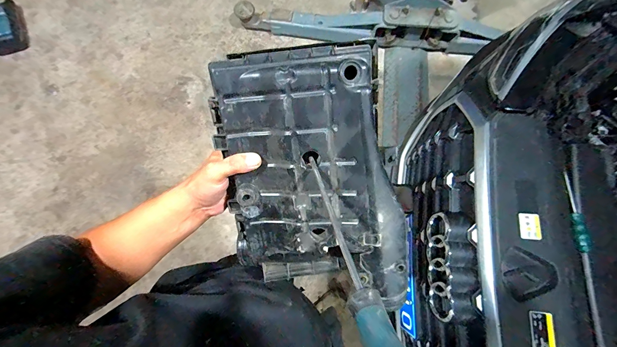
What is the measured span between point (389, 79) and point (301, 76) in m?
1.570

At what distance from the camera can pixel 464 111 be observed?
0.847m

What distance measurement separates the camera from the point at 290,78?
0.299 m

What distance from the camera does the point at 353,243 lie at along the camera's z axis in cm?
36.3

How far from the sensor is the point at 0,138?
5.235 ft

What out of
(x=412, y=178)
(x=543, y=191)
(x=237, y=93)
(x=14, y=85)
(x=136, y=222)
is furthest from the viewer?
(x=14, y=85)

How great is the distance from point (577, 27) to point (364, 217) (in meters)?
0.936

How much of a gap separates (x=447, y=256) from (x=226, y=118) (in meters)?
0.684

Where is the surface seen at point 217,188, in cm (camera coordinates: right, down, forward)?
(-11.5, 1.8, 35.5)

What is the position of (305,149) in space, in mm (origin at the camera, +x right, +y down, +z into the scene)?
(-4, -28, 327)

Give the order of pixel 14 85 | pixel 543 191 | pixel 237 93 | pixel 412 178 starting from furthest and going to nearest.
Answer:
1. pixel 14 85
2. pixel 412 178
3. pixel 543 191
4. pixel 237 93

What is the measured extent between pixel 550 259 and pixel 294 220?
0.659m

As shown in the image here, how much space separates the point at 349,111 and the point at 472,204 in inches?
24.01

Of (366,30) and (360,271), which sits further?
(366,30)

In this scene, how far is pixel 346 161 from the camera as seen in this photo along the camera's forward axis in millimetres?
325

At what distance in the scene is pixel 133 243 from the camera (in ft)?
1.229

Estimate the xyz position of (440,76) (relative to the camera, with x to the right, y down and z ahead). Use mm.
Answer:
(810, -599, 1723)

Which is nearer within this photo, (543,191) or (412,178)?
(543,191)

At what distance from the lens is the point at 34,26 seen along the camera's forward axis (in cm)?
184.5

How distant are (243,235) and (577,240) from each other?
0.746 meters

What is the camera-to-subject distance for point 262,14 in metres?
1.786

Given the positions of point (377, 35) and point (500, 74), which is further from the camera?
point (377, 35)

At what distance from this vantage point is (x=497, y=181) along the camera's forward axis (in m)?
0.733
